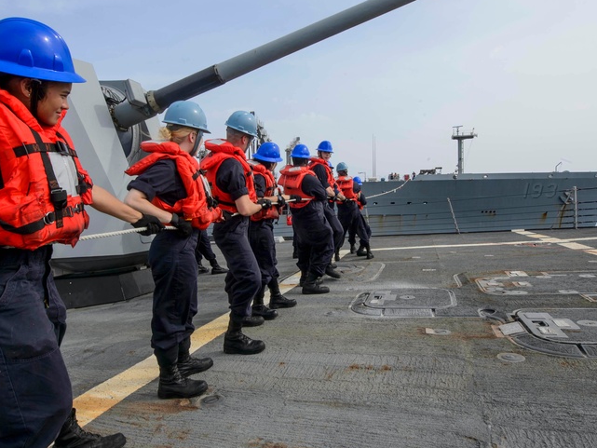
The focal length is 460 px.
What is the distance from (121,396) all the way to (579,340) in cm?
279

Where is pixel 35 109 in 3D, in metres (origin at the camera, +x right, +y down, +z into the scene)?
(-0.90, -0.40, 1.57)

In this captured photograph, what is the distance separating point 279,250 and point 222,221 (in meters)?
7.88

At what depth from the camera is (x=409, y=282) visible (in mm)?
5380

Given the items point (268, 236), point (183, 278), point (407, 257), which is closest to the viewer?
point (183, 278)

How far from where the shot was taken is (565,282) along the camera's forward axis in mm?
4632

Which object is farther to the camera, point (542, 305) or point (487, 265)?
point (487, 265)

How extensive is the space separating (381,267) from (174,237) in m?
4.73

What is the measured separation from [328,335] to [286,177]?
2.53m

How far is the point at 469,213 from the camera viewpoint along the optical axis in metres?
22.8

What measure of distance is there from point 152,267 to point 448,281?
3.65 meters

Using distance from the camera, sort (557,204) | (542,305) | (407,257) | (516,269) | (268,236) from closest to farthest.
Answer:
(542,305)
(268,236)
(516,269)
(407,257)
(557,204)

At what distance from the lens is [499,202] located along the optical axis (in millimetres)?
22309

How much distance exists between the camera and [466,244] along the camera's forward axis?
30.1 ft

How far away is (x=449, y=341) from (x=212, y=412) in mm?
1652

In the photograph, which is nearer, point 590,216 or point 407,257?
point 407,257

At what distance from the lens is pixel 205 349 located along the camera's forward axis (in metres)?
3.42

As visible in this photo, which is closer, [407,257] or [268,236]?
[268,236]

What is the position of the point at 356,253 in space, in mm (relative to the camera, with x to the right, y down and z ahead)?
(1180, 602, 9303)

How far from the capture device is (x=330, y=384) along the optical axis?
257 cm

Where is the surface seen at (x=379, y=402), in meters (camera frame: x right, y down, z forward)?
(0.40, 0.89, 2.30)

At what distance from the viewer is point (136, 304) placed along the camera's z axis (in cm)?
531

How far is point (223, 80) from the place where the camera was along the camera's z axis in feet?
15.9
